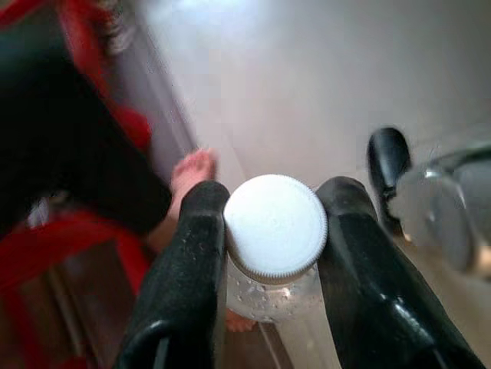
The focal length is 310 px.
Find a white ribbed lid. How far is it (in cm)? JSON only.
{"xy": [275, 215], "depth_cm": 8.2}
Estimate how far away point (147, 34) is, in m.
0.703
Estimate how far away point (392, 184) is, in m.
0.544
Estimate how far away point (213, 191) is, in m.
0.094
